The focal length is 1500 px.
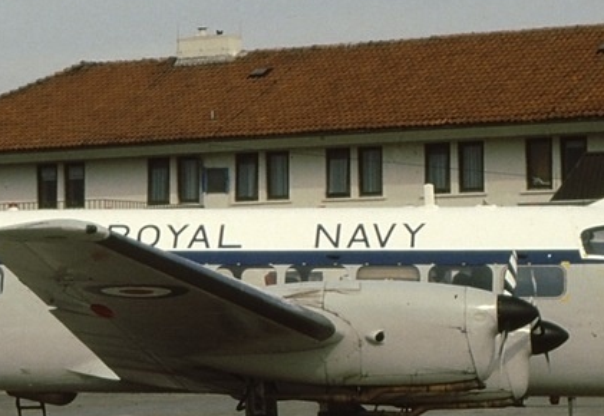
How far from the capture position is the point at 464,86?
4630 cm

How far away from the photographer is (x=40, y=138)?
159 ft

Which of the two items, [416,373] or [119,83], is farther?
[119,83]

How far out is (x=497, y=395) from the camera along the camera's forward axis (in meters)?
14.9

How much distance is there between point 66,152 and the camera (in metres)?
48.0

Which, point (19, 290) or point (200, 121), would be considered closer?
point (19, 290)

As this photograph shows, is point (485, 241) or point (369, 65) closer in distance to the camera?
point (485, 241)

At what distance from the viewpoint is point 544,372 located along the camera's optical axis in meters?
16.3

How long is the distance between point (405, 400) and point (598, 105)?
3022 cm

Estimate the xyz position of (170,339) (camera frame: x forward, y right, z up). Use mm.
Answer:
(14418, -1269, -1266)

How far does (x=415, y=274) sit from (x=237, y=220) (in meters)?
2.15

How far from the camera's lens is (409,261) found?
1667 centimetres

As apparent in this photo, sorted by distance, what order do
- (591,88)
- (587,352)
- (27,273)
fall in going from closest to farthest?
(27,273) → (587,352) → (591,88)

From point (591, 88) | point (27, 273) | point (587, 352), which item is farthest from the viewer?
point (591, 88)

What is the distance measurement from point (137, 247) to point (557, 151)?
33.3 meters

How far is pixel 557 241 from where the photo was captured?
16.7 m

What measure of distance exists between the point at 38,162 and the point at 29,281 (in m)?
35.5

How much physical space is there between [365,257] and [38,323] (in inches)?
146

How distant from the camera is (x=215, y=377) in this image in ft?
50.2

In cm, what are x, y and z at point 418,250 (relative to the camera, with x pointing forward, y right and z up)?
(1672, 127, -47)

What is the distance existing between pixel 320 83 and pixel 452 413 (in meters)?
24.0

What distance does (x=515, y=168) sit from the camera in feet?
146

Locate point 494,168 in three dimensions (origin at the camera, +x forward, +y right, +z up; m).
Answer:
(44.58, 5.56, 1.14)
